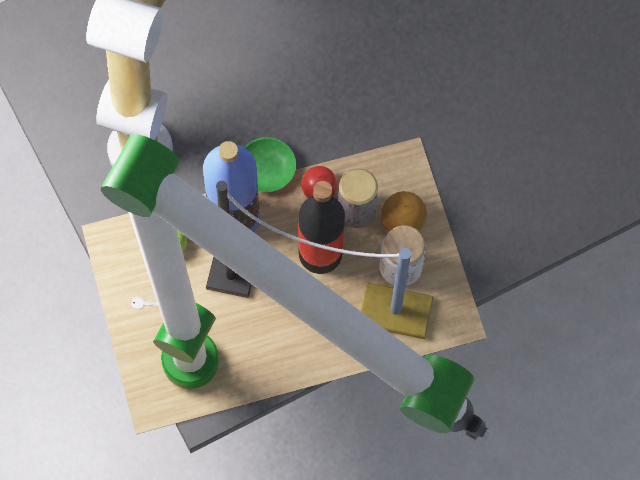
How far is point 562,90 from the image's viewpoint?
3.326m

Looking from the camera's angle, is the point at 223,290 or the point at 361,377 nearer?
the point at 223,290

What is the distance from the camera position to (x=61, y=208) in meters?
4.014

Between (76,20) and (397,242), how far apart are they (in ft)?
2.468

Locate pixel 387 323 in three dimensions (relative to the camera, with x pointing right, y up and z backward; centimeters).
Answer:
(11.5, -14.3, -315.2)

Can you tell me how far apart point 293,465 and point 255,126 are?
0.857m

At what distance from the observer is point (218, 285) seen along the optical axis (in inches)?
124.88

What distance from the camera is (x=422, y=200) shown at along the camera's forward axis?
319.1 centimetres

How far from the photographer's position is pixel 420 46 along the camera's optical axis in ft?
10.999

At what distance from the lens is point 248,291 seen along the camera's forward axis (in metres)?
3.169

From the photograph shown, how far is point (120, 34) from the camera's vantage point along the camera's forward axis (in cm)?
282.7

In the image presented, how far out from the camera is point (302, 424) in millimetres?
3854

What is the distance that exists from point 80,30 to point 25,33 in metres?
0.100

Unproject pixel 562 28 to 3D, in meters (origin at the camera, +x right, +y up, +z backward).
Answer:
(0.443, 0.387, -3.368)

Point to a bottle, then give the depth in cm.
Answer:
(238, 180), 298.3 cm

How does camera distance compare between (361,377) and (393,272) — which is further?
(361,377)

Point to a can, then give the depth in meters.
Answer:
(358, 197), 3.116 meters

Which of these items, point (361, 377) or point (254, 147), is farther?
point (361, 377)

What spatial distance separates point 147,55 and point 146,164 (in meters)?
0.557
